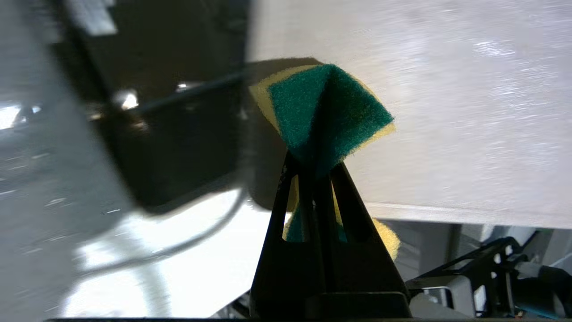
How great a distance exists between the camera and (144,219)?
0.178 m

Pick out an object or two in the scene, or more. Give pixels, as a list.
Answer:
- sponge (326, 111)

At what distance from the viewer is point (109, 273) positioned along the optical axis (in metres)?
0.174

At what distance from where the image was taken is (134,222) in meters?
0.176

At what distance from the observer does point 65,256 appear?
0.535ft

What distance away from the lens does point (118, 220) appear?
0.174 meters
